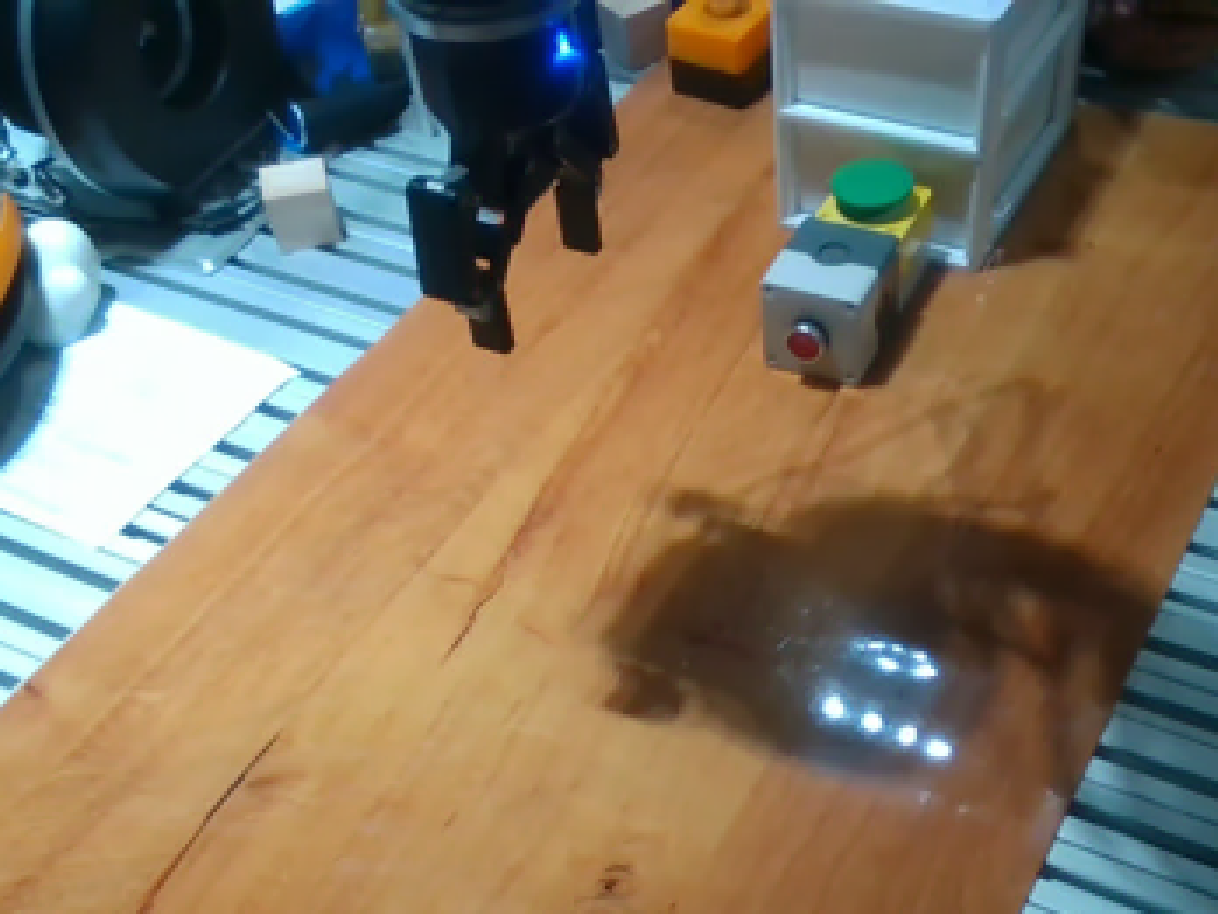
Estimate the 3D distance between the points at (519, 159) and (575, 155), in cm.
4.6
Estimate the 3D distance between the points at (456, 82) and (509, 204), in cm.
6.6
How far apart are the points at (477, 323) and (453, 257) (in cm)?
5.4
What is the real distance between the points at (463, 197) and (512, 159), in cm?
4.3
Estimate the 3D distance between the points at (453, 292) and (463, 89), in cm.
9.3
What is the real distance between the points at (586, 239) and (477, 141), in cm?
13.2
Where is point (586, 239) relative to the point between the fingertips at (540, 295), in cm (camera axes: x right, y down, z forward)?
2.2, -3.4, 1.8
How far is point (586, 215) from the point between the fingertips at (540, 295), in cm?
4.9
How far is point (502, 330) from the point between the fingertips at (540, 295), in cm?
5.2
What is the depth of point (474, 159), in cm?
73.7
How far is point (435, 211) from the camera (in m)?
0.728
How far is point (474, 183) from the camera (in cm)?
74.3
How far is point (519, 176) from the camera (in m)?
0.756
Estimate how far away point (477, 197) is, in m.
0.766
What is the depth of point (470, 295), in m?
0.755
